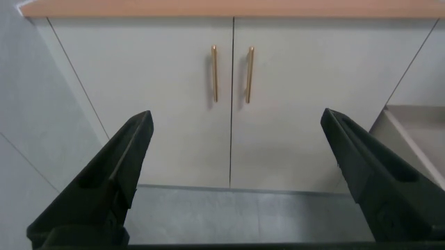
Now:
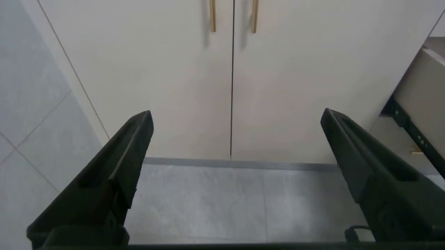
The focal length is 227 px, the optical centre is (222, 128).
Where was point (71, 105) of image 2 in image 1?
[96, 149]
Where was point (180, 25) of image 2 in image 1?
[188, 94]
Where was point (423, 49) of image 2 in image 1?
[384, 111]
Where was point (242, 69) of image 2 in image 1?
[238, 123]
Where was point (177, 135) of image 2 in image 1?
[184, 169]
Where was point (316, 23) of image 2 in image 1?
[297, 94]
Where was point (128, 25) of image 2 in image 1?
[147, 94]
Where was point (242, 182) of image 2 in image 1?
[239, 205]
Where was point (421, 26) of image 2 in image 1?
[380, 97]
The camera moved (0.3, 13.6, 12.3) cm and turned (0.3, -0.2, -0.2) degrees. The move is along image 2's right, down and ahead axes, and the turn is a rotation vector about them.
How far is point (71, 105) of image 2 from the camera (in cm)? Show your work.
Same point in image 1: (96, 149)
Lens distortion: small
Corrected for the turn = (96, 149) rotated by (-0.3, 0.2, 0.2) degrees = (97, 150)
Parallax in y = 150 - 105 = 45 px
Pixels from centre = 150 - 128 = 22 px
Depth = (focal length · move down - pixels from centre · move ahead) / parallax = (227 · 13.6 - 22 · 12.3) / 45 = (3087.2 - 270.6) / 45 = 2816.6 / 45 = 62.6 cm
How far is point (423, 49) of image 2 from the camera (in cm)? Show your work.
Same point in image 1: (384, 111)
Lens distortion: small
Corrected for the turn = (384, 111) rotated by (-0.3, 0.2, 0.2) degrees = (385, 113)
Parallax in y = 113 - 49 = 64 px
Pixels from centre = 113 - 128 = -15 px
Depth = (focal length · move down - pixels from centre · move ahead) / parallax = (227 · 13.6 - (-15) · 12.3) / 64 = (3087.2 - (-184.5)) / 64 = 3271.7 / 64 = 51.1 cm
